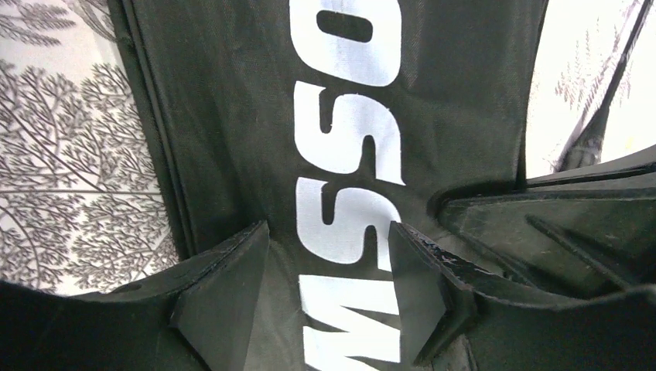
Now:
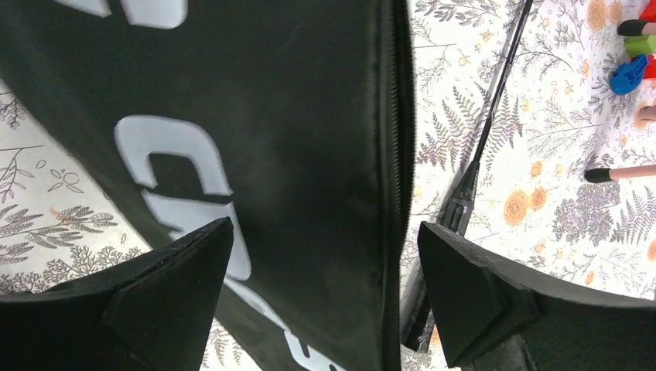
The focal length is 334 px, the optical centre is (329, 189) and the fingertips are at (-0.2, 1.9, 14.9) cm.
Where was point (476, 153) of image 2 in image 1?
[603, 101]
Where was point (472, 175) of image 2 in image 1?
[601, 123]
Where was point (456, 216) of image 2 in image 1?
[584, 163]
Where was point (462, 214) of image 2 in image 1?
[593, 164]
